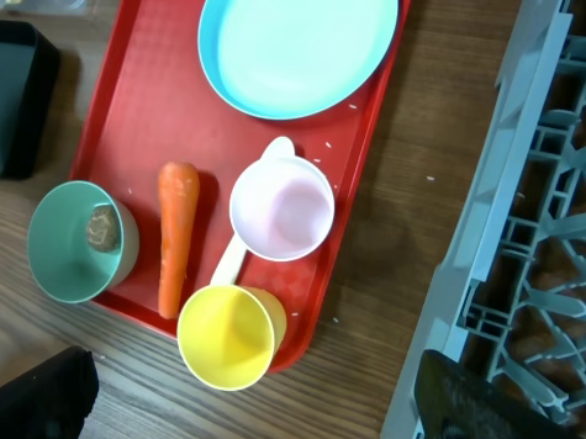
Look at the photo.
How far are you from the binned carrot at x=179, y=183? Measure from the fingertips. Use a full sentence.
Measured at the fingertips, my distance to the binned carrot at x=179, y=183 is 28.6 cm.
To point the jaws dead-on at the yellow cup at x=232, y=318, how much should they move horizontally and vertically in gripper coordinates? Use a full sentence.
To line the gripper up with the yellow cup at x=232, y=318 in its own frame, it should move 1.8 cm left and 15.5 cm down.
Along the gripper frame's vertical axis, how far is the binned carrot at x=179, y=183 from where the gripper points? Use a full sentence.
For the arm to point straight at the binned carrot at x=179, y=183, its up/down shift in the end effector's frame is 4.9 cm down.
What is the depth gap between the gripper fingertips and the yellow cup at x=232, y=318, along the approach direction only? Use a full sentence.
For the fingertips to be even with the yellow cup at x=232, y=318, the arm must advance 21.6 cm.
